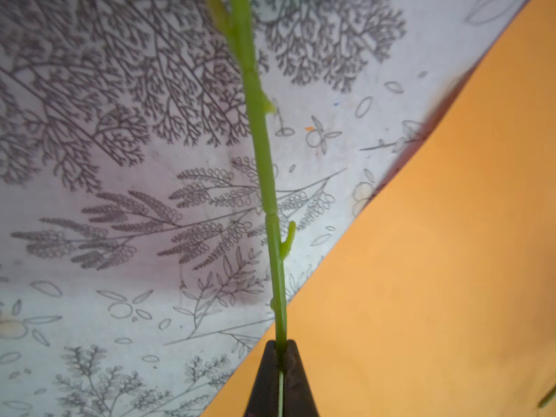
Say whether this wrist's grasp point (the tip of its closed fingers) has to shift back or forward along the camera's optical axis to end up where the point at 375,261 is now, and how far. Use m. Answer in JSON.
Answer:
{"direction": "forward", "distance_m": 0.018}

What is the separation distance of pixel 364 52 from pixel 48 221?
11.1cm

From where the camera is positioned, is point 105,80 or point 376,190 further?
point 376,190

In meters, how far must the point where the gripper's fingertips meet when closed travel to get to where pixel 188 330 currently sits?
0.042

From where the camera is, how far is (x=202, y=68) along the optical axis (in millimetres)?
68

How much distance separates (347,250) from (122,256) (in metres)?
0.088

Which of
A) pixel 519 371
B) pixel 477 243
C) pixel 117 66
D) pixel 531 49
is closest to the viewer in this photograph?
pixel 117 66

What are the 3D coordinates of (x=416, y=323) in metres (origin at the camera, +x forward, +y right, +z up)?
(0.135, 0.083, -0.064)

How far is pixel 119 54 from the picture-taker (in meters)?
0.063

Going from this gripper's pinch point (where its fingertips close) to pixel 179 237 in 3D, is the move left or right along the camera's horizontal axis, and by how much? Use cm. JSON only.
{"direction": "left", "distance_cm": 3.6}

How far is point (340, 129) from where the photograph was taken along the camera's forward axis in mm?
83

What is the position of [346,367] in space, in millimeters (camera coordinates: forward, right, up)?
(138, 42, -91)

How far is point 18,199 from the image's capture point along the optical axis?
70 mm

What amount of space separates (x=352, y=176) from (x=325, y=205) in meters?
0.015

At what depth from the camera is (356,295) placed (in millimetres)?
115

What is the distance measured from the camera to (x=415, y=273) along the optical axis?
119 mm

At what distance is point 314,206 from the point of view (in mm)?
92

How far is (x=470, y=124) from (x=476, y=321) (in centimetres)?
12.8

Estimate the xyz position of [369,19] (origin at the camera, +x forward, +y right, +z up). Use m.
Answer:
(0.072, 0.028, 0.053)

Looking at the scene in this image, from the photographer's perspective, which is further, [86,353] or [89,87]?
[86,353]

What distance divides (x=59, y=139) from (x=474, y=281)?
0.196 m

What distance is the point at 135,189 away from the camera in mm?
76

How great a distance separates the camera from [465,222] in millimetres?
112

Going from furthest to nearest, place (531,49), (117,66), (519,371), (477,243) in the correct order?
(519,371)
(477,243)
(531,49)
(117,66)

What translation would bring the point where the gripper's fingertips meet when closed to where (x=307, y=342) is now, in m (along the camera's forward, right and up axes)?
(0.029, 0.015, -0.012)

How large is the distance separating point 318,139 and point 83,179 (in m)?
0.075
